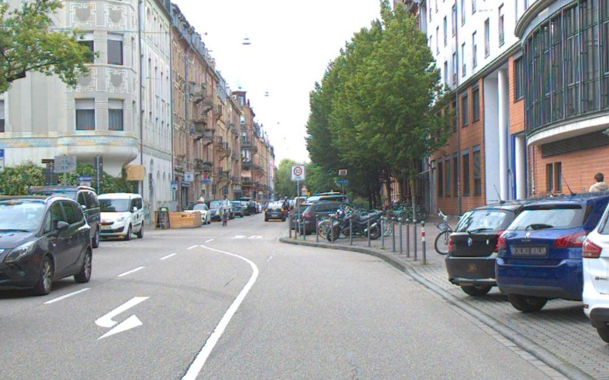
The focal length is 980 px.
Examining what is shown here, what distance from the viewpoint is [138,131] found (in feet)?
212

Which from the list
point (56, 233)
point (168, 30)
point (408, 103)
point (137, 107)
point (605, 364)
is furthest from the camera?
point (168, 30)

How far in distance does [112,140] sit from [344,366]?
163 feet

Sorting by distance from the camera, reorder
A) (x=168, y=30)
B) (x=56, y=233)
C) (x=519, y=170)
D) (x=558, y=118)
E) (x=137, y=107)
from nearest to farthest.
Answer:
(x=56, y=233) → (x=558, y=118) → (x=519, y=170) → (x=137, y=107) → (x=168, y=30)

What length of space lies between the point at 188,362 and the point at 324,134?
67.0m

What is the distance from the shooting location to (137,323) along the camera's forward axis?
1211 cm

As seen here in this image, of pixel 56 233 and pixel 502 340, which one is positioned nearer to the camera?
pixel 502 340

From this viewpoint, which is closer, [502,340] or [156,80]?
[502,340]

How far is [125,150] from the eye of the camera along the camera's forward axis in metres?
57.6

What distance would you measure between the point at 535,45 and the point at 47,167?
24663 millimetres

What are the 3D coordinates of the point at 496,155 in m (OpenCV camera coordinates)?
(9.86, -1.69, 50.14)

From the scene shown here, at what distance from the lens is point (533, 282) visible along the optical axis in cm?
1179

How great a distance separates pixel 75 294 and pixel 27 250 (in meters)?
1.07

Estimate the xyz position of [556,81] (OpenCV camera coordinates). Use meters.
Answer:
(8.13, -3.35, 31.60)

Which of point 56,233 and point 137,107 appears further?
point 137,107

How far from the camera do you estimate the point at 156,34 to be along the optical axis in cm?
7385

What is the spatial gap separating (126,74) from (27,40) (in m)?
16.1

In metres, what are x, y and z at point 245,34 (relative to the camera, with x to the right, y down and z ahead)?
(-2.77, -6.93, 46.22)

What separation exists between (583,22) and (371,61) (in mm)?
24549

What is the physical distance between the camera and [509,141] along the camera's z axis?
1973 inches

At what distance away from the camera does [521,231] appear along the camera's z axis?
12.0 meters

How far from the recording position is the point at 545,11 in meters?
32.1

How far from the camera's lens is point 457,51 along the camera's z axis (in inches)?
2267
